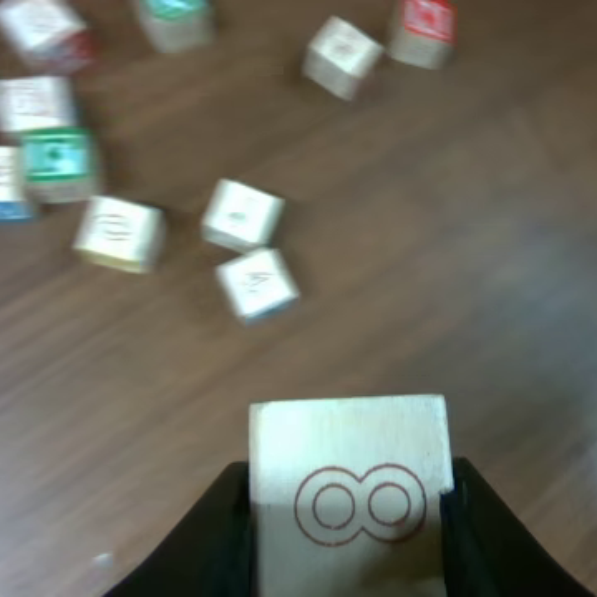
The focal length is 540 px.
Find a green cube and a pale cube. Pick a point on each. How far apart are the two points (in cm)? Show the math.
Green cube: pixel (58, 148), depth ~ 27.9 cm
Pale cube: pixel (342, 52), depth ~ 32.7 cm
Offset across the image ~ 16.4 cm
Depth offset = 32.7 - 27.9 = 4.8 cm
Distance = sqrt(offset across the image**2 + depth offset**2) = sqrt(16.4**2 + 4.8**2) = 17.1 cm
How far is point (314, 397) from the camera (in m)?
0.315
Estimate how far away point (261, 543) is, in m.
0.081
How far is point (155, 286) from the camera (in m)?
0.306
